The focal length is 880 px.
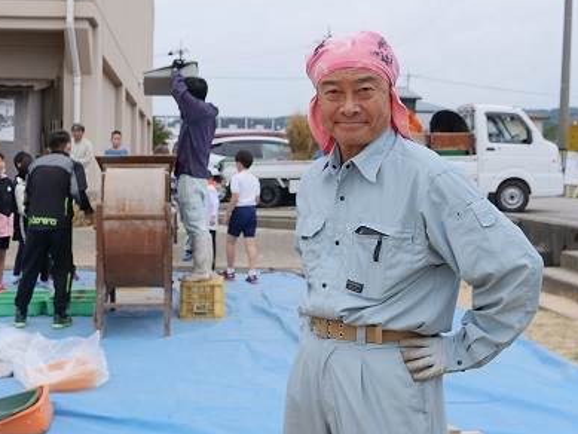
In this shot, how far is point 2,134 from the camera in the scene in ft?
53.0

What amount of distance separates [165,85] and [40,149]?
27.7 ft

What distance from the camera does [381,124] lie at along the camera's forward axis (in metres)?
2.46

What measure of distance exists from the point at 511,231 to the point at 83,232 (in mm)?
12642

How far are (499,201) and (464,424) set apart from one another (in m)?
12.7

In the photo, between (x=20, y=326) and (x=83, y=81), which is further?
(x=83, y=81)

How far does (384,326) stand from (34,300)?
23.0 feet

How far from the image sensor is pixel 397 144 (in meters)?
2.49

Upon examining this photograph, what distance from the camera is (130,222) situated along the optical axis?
7860mm

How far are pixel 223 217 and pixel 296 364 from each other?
14.8m

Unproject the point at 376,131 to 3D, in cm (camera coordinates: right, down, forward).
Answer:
(24, -24, 246)

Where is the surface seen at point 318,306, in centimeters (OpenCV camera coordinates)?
(8, 25, 244)

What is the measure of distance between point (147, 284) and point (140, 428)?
2987 millimetres

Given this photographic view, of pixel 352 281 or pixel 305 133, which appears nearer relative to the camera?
pixel 352 281

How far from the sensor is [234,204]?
11.1m

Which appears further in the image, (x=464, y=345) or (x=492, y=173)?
(x=492, y=173)

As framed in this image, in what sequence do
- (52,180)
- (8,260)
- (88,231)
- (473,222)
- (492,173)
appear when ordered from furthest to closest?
(492,173) → (88,231) → (8,260) → (52,180) → (473,222)

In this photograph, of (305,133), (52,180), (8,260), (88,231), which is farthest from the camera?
(305,133)

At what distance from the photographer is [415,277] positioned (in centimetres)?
237

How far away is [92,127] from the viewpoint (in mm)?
16094

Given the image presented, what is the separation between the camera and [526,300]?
2.32m

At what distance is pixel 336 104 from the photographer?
2.47 m

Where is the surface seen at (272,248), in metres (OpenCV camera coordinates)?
(-0.26, 0.51, 13.97)
